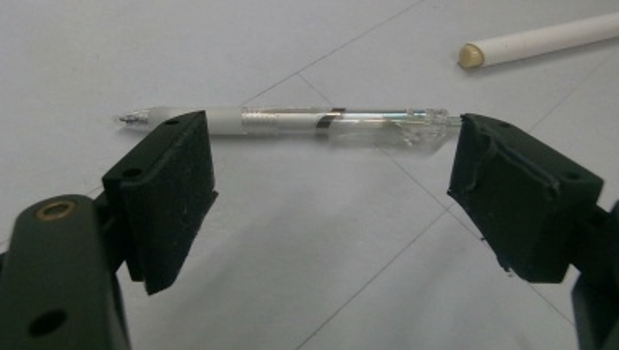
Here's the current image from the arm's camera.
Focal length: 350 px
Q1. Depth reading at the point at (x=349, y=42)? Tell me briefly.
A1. Looks like 7.2 inches.

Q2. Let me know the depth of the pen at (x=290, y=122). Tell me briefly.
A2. Looks like 5.8 inches.

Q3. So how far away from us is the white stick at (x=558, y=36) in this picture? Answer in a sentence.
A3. It's roughly 6.8 inches from the lens.

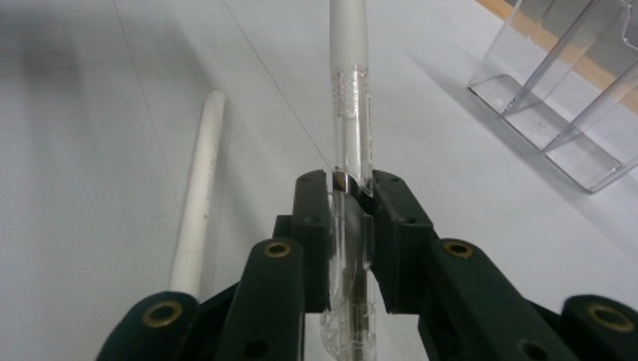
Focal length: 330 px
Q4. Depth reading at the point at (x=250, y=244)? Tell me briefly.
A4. Looks like 6.7 inches.

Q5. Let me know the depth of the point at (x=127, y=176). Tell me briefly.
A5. Looks like 7.2 inches.

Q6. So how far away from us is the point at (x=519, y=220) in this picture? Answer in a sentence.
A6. It's roughly 8.1 inches from the lens.

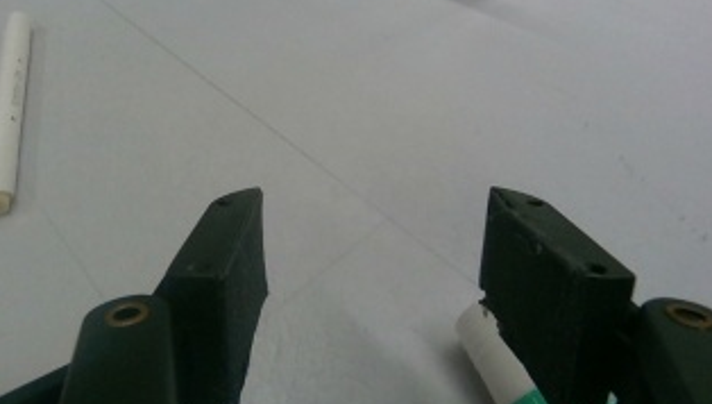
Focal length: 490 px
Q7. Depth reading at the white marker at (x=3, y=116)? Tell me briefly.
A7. Looks like 8.0 inches.

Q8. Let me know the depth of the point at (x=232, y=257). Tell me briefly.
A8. Looks like 3.0 inches.

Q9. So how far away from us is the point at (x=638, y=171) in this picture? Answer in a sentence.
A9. It's roughly 7.7 inches from the lens.

